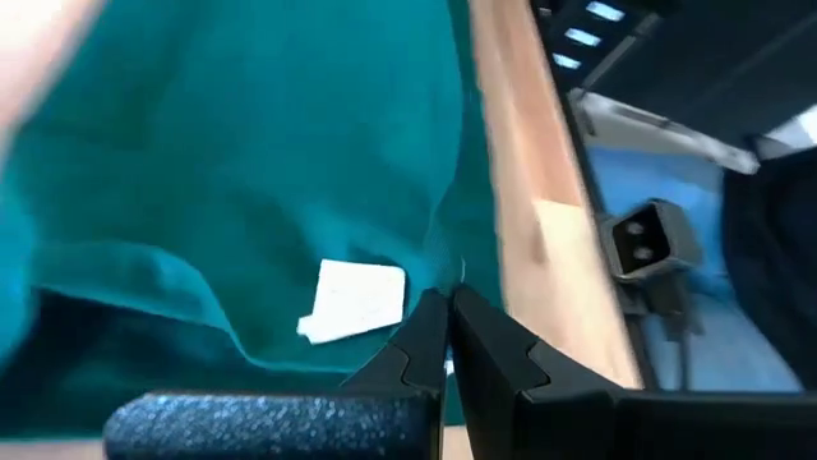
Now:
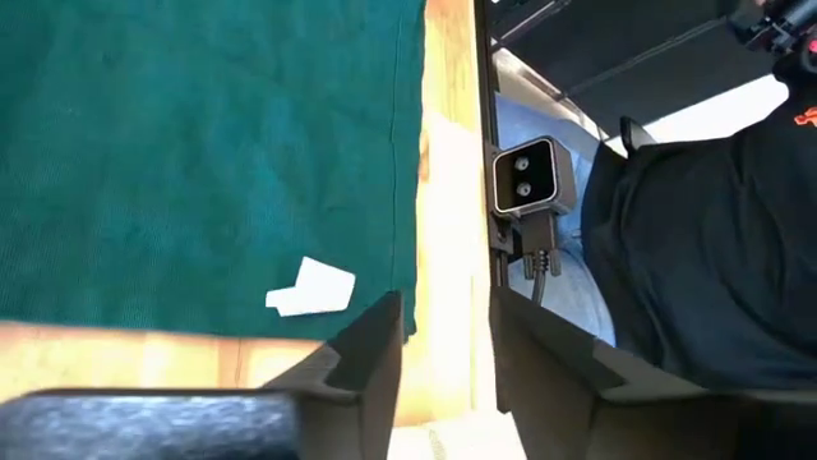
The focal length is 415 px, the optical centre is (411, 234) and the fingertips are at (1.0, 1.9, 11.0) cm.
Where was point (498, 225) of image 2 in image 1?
[625, 291]
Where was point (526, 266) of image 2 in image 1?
[664, 327]
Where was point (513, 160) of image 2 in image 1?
[625, 225]
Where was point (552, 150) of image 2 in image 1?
[660, 214]
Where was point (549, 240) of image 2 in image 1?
[679, 302]
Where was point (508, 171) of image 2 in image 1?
[622, 237]
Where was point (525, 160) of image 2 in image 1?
[636, 224]
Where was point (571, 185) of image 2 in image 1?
[689, 240]
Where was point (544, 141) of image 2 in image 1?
[652, 204]
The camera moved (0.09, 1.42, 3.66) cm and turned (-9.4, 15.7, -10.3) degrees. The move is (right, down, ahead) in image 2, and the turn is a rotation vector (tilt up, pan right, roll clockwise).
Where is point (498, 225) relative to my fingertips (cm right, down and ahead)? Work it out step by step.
In image 1: (625, 291)
Lens distortion: small
Without the rotation = (625, 291) rotated by (9.4, -15.7, 10.3) degrees = (488, 244)
Parallax in y = 244 − 225 = 19 px
Pixels from centre = 244 − 234 = 10 px
Depth = (focal length × move down − pixels from centre × move ahead) ÷ parallax = (415 × 1.42 − 10 × 3.66) ÷ 19 = (589.3 − 36.6) ÷ 19 = 552.7 ÷ 19 = 29.1 cm
Right of the camera = (x − centre x) × depth ÷ focal length = (498 − 411) × 29.1 ÷ 415 = 6.1 cm
Down from the camera = (y − centre y) × depth ÷ focal length = (225 − 234) × 29.1 ÷ 415 = -0.6 cm
Offset = (right, down, depth) − fingertips = (6.1, -0.6, 29.1) − (1.0, 1.9, 11.0) = (5.1, -2.5, 18.1) cm
If I closed now, would that point be between the fingertips? no
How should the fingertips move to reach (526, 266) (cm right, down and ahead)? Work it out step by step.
In image 1: (664, 327)
Lens distortion: small, but there's too little parallax to triangulate reliably
Depth ≈ 26.4 cm
Right of the camera = (x − centre x) × depth ÷ focal length = (526 − 411) × 26.4 ÷ 415 = 7.3 cm
Down from the camera = (y − centre y) × depth ÷ focal length = (266 − 234) × 26.4 ÷ 415 = 2.0 cm
Offset = (right, down, depth) − fingertips = (7.3, 2.0, 26.4) − (1.0, 1.9, 11.0) = (6.3, 0.1, 15.4) cm
If I closed now, would that point be between the fingertips? no
